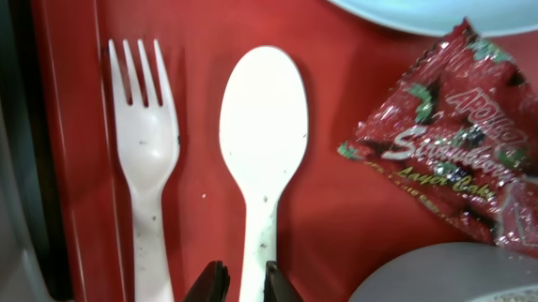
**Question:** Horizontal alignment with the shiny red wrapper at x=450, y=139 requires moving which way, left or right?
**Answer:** right

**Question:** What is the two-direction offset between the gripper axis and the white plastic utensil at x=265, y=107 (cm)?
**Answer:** right: 0.8 cm / up: 4.3 cm

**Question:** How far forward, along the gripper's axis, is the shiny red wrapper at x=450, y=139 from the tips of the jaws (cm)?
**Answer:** about 3.3 cm

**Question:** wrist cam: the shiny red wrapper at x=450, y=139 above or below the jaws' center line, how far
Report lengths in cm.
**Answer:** up: 3.4 cm

